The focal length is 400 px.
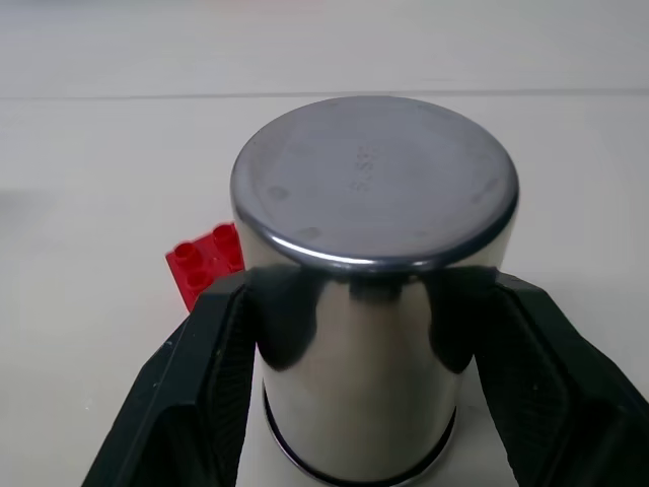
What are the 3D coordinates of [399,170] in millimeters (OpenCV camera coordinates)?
(15, -14, 75)

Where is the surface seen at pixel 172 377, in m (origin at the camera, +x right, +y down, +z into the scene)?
(-0.022, 0.021, 0.061)

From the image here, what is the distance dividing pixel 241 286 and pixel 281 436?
53 mm

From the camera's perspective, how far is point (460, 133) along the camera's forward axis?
82 millimetres

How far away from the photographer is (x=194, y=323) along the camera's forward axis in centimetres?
7.0

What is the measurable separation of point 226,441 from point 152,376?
0.058 feet

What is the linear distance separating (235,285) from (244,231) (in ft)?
0.054

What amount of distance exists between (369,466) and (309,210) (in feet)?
0.210

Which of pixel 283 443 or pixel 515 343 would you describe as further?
pixel 283 443

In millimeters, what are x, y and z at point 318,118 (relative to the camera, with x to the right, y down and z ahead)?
(0, -27, 88)

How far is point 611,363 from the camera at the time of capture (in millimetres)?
61

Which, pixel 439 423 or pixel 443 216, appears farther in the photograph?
pixel 439 423

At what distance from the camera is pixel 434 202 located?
0.069 metres

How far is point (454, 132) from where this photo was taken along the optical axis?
0.082 metres

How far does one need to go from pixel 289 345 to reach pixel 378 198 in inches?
1.24

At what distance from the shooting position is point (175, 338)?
0.221ft

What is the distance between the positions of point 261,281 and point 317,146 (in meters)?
0.030

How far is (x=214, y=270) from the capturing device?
0.133m

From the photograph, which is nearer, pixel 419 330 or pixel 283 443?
pixel 419 330

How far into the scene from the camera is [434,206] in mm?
68

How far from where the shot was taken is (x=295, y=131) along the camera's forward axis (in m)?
0.084
